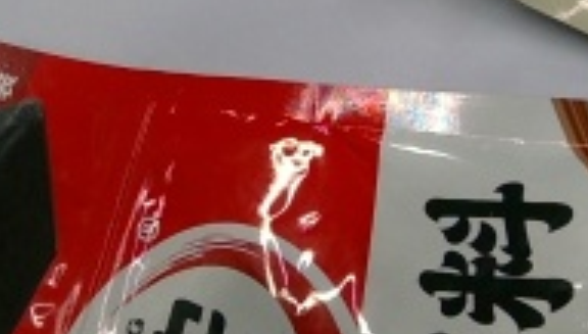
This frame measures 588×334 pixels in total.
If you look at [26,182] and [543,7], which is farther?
[543,7]

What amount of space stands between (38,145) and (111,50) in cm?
9.2

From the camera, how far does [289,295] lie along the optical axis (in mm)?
137

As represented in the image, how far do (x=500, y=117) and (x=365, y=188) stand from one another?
3.2 cm

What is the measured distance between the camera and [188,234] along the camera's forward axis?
0.146 meters

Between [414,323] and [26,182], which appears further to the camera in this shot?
[414,323]

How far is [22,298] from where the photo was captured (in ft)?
0.282

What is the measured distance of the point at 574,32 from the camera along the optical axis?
0.510 feet

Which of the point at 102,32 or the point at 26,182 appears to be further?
the point at 102,32

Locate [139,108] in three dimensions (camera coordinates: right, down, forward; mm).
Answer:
(-38, -14, 160)

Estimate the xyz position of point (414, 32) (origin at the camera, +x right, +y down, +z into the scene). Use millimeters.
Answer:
(30, -33, 163)

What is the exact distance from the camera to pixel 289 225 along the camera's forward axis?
0.468 feet

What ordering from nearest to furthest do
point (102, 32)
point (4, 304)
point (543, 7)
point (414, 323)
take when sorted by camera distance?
1. point (4, 304)
2. point (414, 323)
3. point (543, 7)
4. point (102, 32)

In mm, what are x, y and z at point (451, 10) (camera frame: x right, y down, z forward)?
(39, -39, 164)

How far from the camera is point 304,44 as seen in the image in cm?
16.6

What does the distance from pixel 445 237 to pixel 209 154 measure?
5.5cm

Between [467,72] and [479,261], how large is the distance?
48mm

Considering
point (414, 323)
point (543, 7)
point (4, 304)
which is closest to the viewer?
point (4, 304)

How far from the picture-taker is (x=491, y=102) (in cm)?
14.5

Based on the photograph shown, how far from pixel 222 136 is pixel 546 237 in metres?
0.072

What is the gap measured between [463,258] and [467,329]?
0.013 meters

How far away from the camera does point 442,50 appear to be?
0.523 ft

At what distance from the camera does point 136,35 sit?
0.176m
